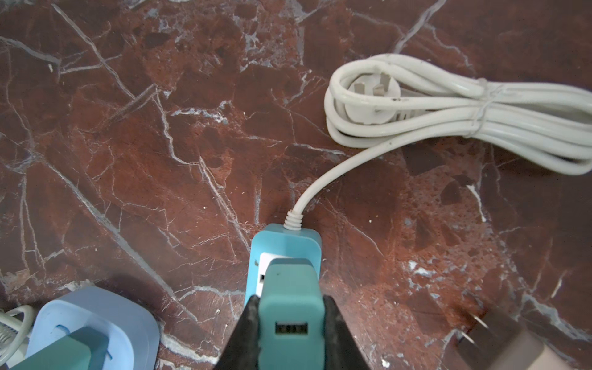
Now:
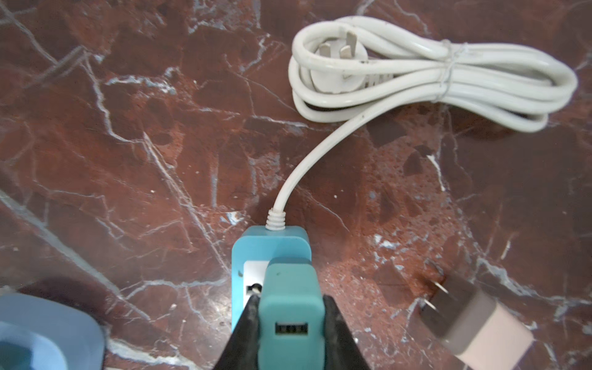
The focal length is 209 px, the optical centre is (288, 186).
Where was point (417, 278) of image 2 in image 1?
[453, 308]
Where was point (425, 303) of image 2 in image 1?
[463, 336]
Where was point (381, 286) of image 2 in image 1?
[415, 313]
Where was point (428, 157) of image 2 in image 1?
[468, 187]
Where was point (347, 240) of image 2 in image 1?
[381, 264]
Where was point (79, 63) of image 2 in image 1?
[151, 98]
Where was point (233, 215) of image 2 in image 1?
hidden
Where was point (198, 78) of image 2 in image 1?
[247, 110]
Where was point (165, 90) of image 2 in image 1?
[218, 120]
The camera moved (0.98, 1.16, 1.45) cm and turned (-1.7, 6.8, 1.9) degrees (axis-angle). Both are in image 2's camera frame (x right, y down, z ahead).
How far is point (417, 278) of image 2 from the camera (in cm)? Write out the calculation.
In image 1: (453, 308)
Lens distortion: small, but non-square pixels can throw off triangulation
Depth by eye ≈ 15.5 cm
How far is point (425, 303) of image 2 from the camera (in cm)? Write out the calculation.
In image 1: (463, 336)
Lens distortion: small, but non-square pixels can throw off triangulation
Depth by eye ≈ 15.4 cm
